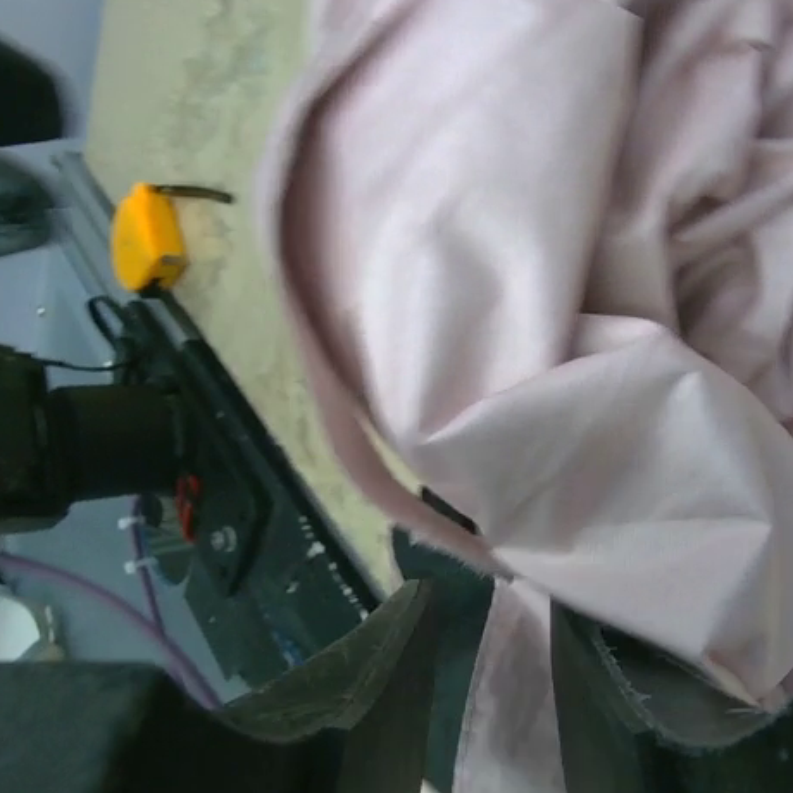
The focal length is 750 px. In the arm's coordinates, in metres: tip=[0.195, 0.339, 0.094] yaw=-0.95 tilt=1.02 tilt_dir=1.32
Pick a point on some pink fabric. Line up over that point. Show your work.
Pink fabric: at (635, 187)
Where the gripper would land: (709, 524)
Offset right in the picture ≈ 0.037 m (measured in the arm's xy plane; from this camera angle, the point appears left of the landing spot)
Offset up in the picture ≈ 0.069 m
Picture right, in the arm's axes = (cos(yaw), sin(yaw)) = (cos(-0.95), sin(-0.95)) = (0.582, -0.813)
Picture up, in the arm's axes = (-sin(yaw), cos(yaw)) = (0.813, 0.582)
Move = offset right * picture right + offset up * picture up = 0.037 * (0.582, -0.813) + 0.069 * (0.813, 0.582) = (0.078, 0.010) m
Goal = tip + move = (0.195, 0.339) + (0.078, 0.010) = (0.273, 0.349) m
Distance to move = sqrt(0.078^2 + 0.010^2) = 0.079 m
Already lined up (within 0.02 m)? 0.079 >= 0.02, so no
